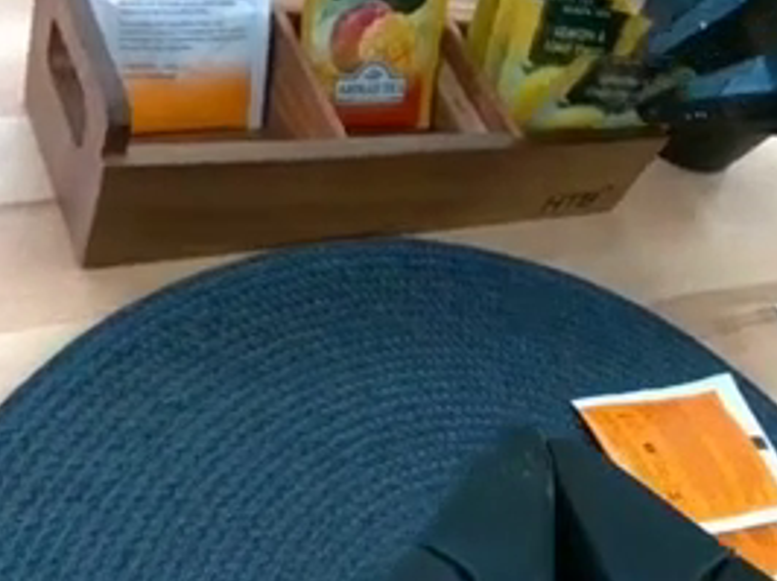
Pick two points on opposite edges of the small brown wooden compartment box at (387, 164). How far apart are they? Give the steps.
Real size ≈ 24.5 cm
Opposite edges: (27, 106), (615, 202)
Apparent size = sqrt((615 - 27)^2 + (202 - 106)^2) = 596 px
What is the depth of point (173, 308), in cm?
30.7
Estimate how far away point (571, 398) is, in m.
0.358
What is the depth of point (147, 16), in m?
0.314
